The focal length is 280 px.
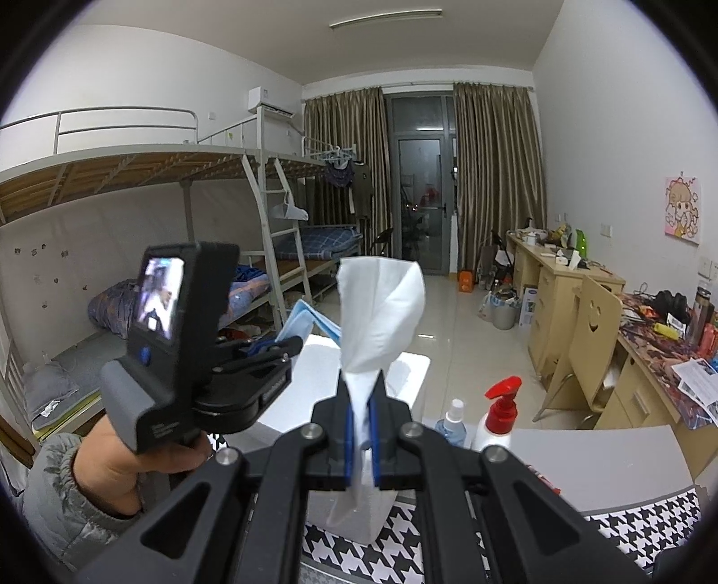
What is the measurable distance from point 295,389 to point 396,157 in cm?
378.1

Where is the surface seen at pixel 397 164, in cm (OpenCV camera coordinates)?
(52.0, -195.5, 342.8)

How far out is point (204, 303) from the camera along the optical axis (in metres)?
0.12

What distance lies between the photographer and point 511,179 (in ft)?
9.25

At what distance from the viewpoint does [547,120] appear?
2129 millimetres

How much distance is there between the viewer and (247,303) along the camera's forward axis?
1.68m

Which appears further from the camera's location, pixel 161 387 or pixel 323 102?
pixel 323 102

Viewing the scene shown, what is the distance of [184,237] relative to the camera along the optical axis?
2.10 m

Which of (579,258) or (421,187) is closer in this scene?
(579,258)

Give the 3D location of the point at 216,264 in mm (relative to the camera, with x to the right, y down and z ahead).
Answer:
(-69, -20, 120)

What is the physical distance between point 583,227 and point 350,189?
2.59 m

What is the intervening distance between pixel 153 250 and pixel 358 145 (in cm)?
385.5

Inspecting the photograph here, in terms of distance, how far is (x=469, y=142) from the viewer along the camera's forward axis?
2.85 m

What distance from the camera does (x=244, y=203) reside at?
277.1 centimetres

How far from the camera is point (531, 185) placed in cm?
274.2

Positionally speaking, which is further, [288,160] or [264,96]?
[264,96]

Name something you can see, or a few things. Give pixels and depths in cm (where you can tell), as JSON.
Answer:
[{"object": "small spray bottle", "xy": [453, 425], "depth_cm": 28.3}, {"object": "grey sleeve", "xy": [54, 494]}, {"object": "houndstooth cloth", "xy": [651, 521]}, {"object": "white tissue", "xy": [382, 310], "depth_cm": 11.6}]

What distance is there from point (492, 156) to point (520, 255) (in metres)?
1.50
